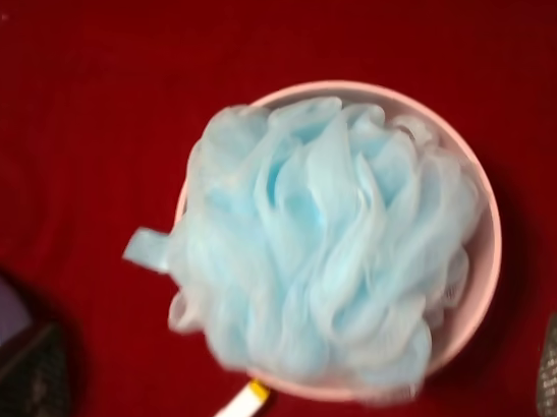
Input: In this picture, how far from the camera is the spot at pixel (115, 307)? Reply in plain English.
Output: Maybe 37.2 cm.
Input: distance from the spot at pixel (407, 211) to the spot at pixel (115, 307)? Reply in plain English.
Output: Roughly 20.6 cm in a straight line.
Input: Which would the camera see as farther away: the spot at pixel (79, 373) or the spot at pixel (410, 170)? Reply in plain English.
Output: I'd go with the spot at pixel (79, 373).
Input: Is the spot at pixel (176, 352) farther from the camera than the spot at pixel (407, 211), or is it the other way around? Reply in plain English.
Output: The spot at pixel (176, 352) is deeper.
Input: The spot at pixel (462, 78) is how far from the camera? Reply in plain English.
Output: Its depth is about 34.3 cm.
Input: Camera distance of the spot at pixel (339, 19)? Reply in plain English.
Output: The depth is 34.6 cm.
